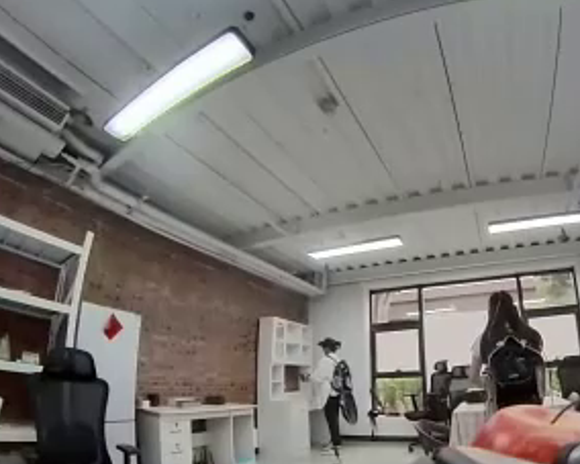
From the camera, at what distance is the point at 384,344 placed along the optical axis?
155.01 inches

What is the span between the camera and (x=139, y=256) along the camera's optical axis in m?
3.061

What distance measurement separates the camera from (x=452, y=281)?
148.55 inches

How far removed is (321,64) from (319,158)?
87.4 cm

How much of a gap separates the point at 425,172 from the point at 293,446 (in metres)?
3.231

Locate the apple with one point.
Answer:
[548, 430]

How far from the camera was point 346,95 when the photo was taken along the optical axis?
197.3cm

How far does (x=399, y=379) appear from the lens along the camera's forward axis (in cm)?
363.6

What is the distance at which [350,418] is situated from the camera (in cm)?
332.4

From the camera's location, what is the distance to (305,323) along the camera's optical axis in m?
4.777

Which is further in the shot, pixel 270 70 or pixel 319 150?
pixel 319 150

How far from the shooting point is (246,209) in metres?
3.471

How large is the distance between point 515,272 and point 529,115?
2581 millimetres

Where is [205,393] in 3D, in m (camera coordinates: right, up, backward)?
(-0.985, -1.612, -3.102)

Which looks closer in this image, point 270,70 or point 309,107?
point 270,70

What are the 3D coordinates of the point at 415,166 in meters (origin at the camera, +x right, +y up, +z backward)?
(1.006, 0.586, -2.467)

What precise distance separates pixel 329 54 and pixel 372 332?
11.529 ft

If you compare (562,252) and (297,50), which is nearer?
(297,50)
